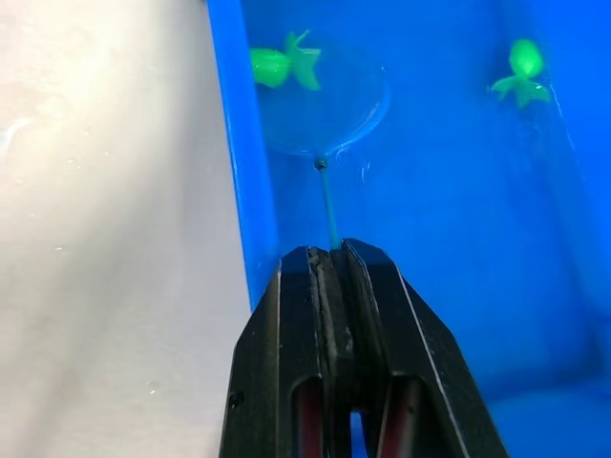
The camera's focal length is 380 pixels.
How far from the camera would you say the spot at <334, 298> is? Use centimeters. Close to 6.9cm.
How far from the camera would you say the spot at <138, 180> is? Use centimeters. Close to 16.4cm.
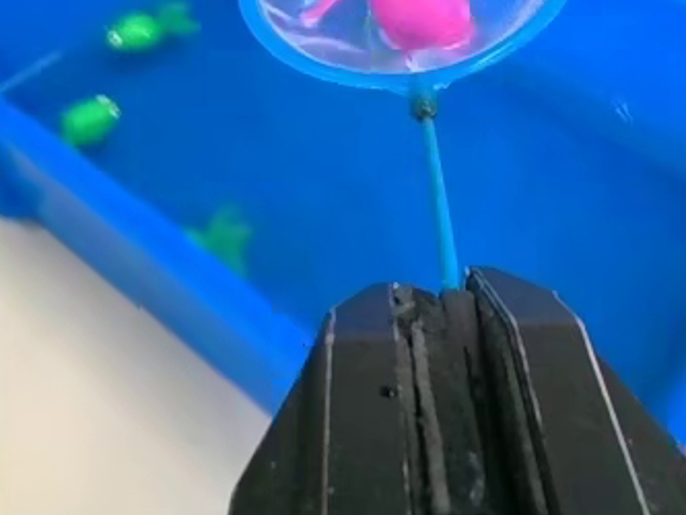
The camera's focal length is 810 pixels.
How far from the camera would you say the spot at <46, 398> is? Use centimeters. Close to 27.9cm.
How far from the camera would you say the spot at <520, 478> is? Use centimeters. Close to 6.1cm.
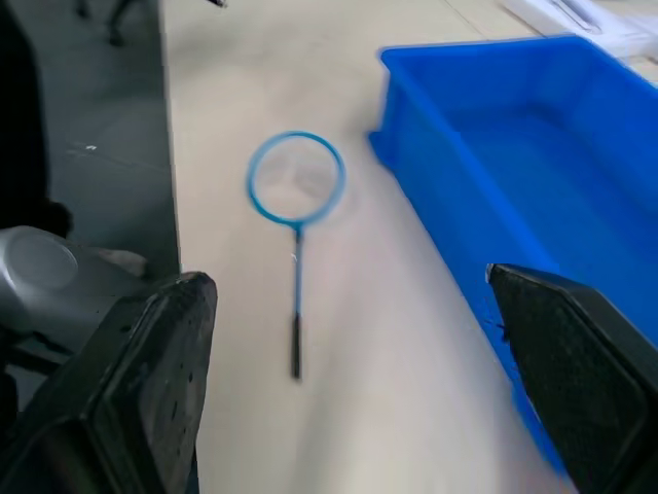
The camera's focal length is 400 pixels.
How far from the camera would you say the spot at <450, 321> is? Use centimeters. Close to 24.5cm.
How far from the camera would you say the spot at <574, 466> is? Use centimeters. Close to 6.9cm.
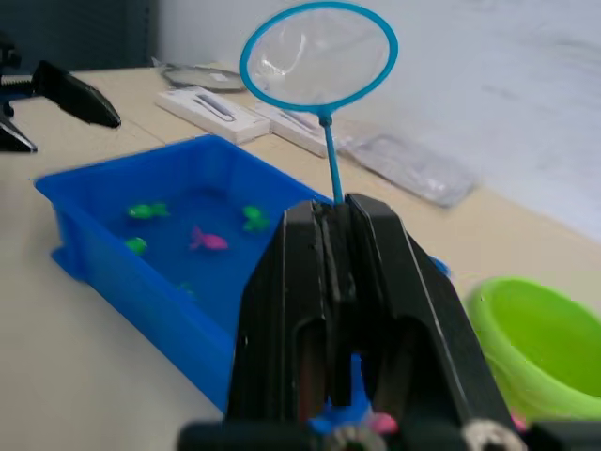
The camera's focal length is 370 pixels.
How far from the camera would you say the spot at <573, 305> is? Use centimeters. Close to 31.3cm.
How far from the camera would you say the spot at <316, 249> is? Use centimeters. Close to 6.7cm.
